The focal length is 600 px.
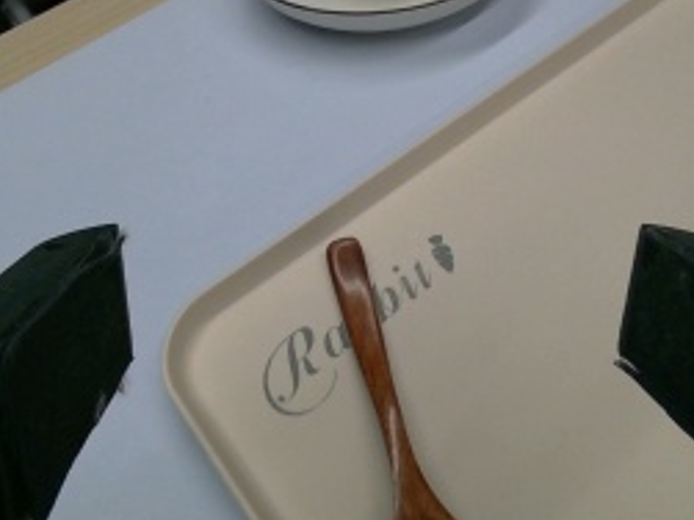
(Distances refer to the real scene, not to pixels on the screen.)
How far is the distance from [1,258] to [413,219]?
8.10 inches

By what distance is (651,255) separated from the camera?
0.302ft

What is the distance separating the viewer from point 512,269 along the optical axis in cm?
25.6

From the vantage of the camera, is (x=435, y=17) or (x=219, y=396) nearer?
(x=219, y=396)

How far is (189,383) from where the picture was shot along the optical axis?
9.54 inches

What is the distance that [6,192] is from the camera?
32.2 cm

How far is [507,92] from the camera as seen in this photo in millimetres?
302

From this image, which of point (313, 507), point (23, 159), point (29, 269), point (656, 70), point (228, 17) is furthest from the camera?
point (228, 17)

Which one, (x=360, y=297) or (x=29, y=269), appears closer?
(x=29, y=269)

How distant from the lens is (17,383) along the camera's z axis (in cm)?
6.8

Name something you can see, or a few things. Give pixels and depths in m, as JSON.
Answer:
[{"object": "wooden spoon", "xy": [388, 421], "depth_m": 0.222}]

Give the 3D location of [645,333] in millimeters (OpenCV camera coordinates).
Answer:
(46, 11, 94)

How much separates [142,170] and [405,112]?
14.4cm

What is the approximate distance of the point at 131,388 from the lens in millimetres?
248

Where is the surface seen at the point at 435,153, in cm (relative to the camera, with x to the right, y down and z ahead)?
(4.3, -5.1, 29.0)

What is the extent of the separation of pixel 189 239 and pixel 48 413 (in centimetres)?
22.1

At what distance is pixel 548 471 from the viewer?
0.21 m
